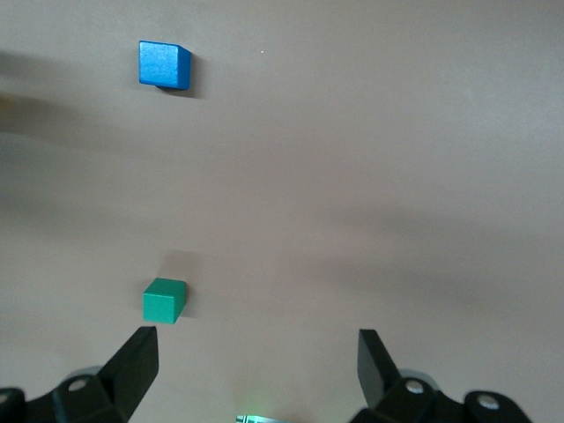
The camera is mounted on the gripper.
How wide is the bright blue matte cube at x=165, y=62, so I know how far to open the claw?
6.1 cm

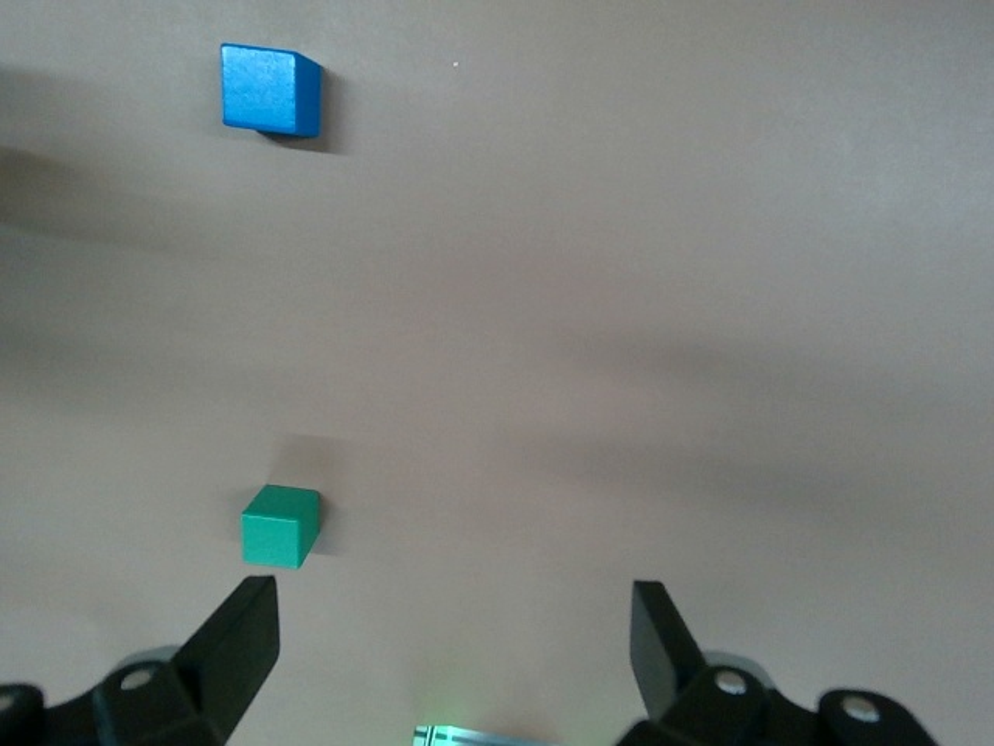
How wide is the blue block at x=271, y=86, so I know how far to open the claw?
6.2 cm

